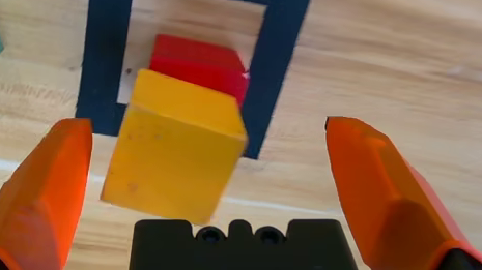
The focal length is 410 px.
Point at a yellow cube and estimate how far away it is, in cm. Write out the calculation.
Location: (180, 144)
Opposite edges: (119, 133), (233, 168)
Span in the image = √((233 − 119)² + (168 − 133)²) = 119 px
Real span ≈ 3.9 cm
Depth = focal length × real span ÷ span in the image = 410 × 3.9 ÷ 119 = 13.4 cm
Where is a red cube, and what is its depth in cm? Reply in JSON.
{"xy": [199, 63], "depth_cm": 16.5}
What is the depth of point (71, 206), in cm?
11.6
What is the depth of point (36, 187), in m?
0.101
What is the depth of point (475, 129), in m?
0.224
